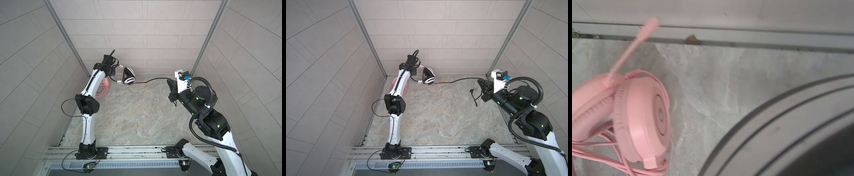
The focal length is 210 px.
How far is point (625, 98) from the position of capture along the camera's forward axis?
230 millimetres

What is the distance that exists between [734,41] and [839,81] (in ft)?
0.942

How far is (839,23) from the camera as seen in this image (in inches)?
13.73

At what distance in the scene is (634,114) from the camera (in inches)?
8.84

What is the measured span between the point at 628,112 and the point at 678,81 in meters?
0.125

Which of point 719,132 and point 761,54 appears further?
point 761,54

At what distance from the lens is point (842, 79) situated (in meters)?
0.076

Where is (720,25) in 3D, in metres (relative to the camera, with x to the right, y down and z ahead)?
(0.010, -0.101, 0.372)

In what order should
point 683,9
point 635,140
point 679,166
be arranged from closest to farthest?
point 635,140 → point 679,166 → point 683,9

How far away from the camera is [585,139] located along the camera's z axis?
0.265 m

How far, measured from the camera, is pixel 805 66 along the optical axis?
0.338m

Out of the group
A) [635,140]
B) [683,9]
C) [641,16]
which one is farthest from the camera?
[641,16]

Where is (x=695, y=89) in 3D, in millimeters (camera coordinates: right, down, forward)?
(-31, 2, 335)

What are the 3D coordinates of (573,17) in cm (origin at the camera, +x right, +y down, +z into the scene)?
(-27.2, -13.0, 37.9)

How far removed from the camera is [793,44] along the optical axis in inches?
13.78

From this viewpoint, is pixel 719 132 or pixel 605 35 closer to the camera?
pixel 719 132

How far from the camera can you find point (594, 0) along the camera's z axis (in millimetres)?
329

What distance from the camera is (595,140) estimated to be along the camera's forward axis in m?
0.319

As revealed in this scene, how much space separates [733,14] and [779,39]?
0.275ft

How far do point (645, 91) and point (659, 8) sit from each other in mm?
162

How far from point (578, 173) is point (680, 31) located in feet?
0.892

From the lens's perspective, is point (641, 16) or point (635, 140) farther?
point (641, 16)

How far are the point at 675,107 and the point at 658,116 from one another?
69mm
